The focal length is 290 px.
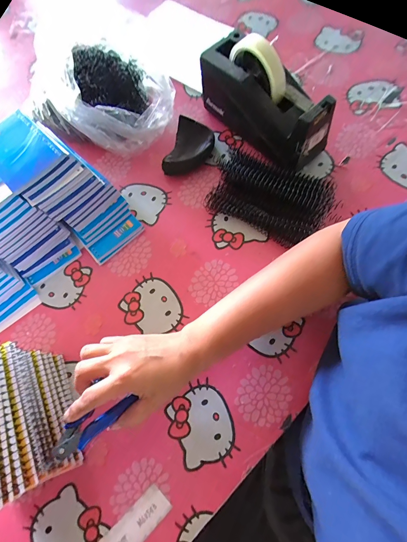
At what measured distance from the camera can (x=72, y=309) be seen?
1.314 feet

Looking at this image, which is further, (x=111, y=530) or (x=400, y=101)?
(x=400, y=101)

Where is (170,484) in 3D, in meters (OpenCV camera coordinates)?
(-0.037, 0.238, 0.321)

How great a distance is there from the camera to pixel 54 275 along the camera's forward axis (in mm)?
417

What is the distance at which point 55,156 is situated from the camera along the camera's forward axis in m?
0.371

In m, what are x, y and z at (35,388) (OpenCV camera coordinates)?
(-0.184, 0.129, 0.316)

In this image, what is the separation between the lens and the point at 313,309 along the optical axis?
32.8 centimetres

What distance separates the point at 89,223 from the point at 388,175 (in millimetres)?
444

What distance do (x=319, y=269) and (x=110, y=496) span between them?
338 millimetres

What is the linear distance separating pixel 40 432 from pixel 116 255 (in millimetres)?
228

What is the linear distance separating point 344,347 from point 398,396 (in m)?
0.080

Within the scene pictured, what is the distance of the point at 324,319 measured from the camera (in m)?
0.362

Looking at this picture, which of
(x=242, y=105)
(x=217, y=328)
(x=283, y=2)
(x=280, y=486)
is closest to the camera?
(x=217, y=328)

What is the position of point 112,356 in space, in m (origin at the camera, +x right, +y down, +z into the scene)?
(-0.089, 0.083, 0.281)

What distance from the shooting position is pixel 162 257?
41.4 centimetres

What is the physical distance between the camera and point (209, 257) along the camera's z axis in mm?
409

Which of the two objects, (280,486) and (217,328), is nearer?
(217,328)

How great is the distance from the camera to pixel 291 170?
1.360ft

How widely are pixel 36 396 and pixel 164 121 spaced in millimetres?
416

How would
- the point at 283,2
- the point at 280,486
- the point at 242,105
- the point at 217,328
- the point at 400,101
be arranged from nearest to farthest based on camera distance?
the point at 217,328
the point at 280,486
the point at 242,105
the point at 400,101
the point at 283,2

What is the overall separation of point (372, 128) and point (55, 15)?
0.723 metres

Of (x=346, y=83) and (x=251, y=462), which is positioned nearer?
(x=251, y=462)

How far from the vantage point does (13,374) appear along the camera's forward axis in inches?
11.23
